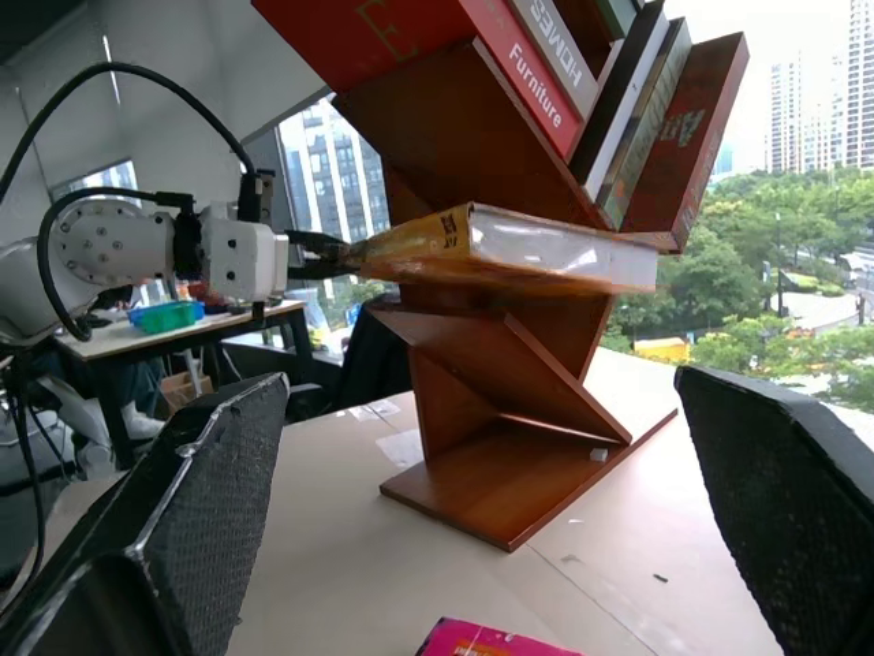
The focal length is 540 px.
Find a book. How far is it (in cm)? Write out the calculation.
Pixel: (669, 192)
Edges: (661, 127), (719, 148)
Span in pixels = sqrt((719 - 661)**2 + (148 - 127)**2) = 62 px
True span ~ 4.6 cm
Distance = focal length * true span / span in pixels = 540 * 4.6 / 62 = 40.1 cm
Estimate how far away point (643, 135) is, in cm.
41.0
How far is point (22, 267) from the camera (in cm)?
35.3
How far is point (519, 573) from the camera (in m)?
0.378
